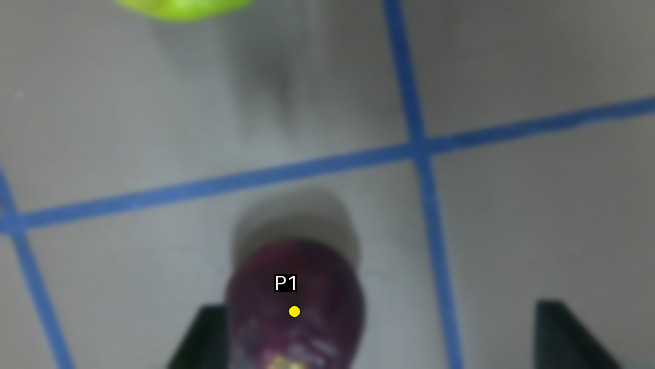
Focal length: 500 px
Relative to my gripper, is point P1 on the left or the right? Left, as far as I can tell.
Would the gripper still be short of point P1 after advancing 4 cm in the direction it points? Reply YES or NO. YES
